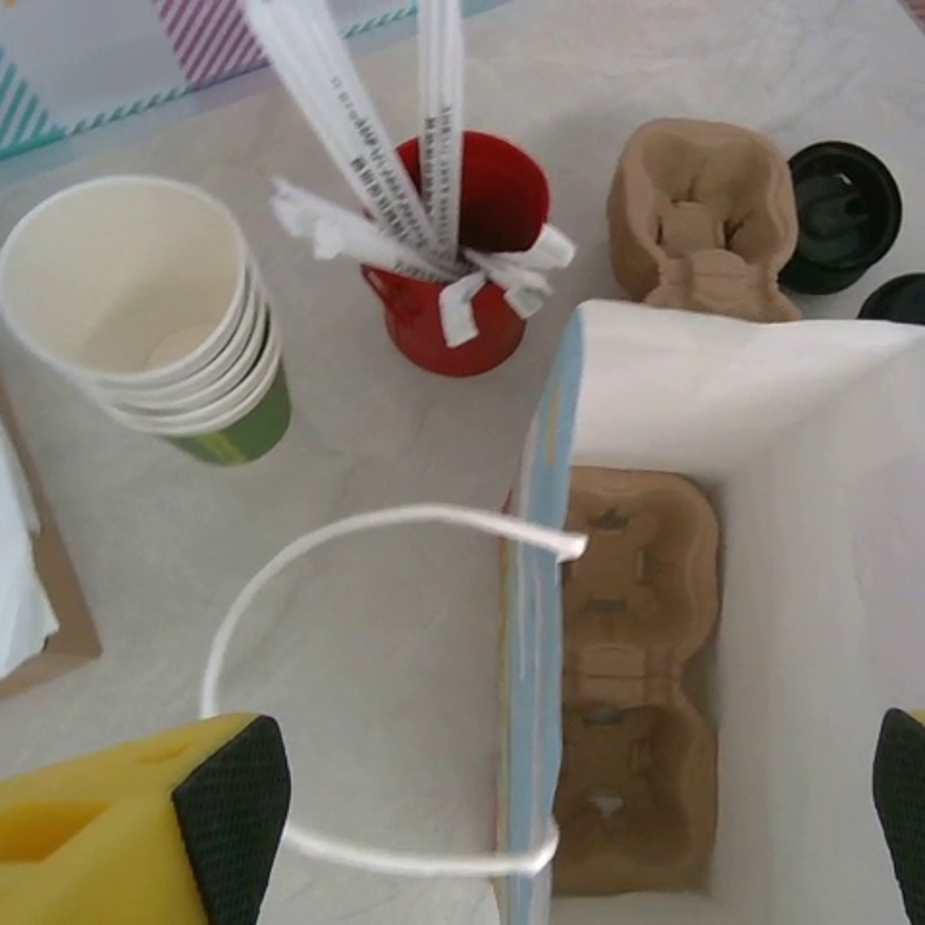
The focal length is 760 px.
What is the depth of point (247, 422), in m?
0.373
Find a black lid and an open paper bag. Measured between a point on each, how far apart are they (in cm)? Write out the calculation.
Black lid: at (841, 212), depth ≈ 51.3 cm
Open paper bag: at (740, 347), depth ≈ 23.2 cm
Difference in the image plane ≈ 18.9 cm
Depth difference = 51.3 - 23.2 = 28.1 cm
Total distance = √(difference in the image plane² + depth difference²) = √(18.9² + 28.1²) = 33.9 cm
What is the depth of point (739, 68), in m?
0.593
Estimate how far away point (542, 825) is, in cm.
17.4
